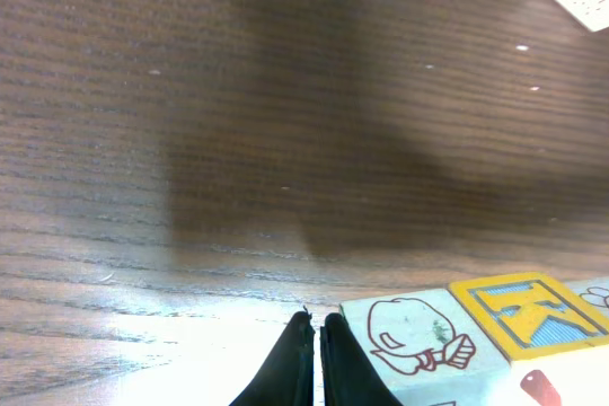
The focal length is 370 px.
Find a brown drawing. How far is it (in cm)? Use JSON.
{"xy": [413, 353], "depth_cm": 7.8}
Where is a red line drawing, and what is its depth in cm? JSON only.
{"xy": [536, 385], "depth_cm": 7.9}
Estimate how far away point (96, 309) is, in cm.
12.4
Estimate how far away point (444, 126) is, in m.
0.148
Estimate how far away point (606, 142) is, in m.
0.167
